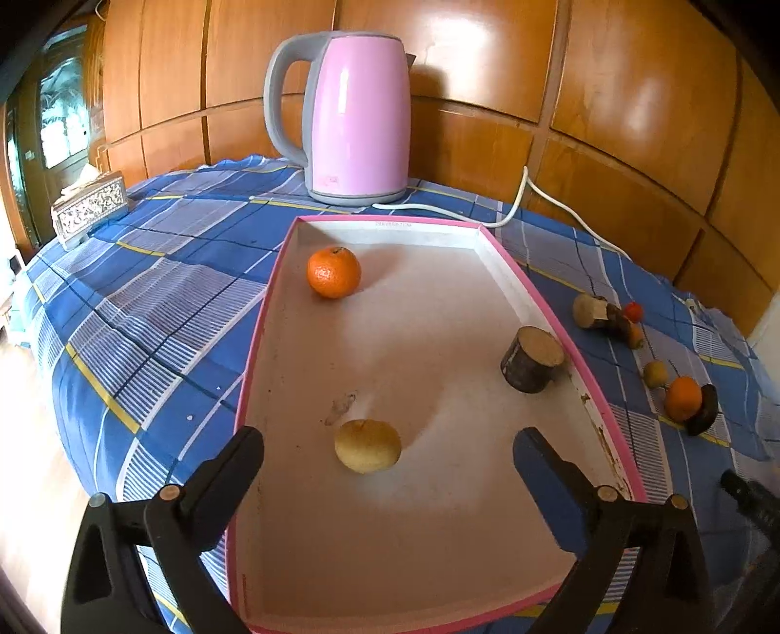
Operator: Sorting objects by depth in ascending order, with depth measured from the camera, which comes first, the orange fruit at (334, 267) or the pink kettle at (353, 157)?
1) the orange fruit
2) the pink kettle
Robot: 1
Operator: Someone ordered these by distance from the lens, farthest first: the pale round fruit at (366, 445), then the pink kettle at (353, 157). Is that correct or wrong?
1) wrong
2) correct
Robot: 1
Operator: In the OpenGL convention, where the camera looks down the negative z axis, which object has a z value nearer to zero, the orange fruit at (334, 267) or the pale round fruit at (366, 445)?
1) the orange fruit
2) the pale round fruit
Robot: 2
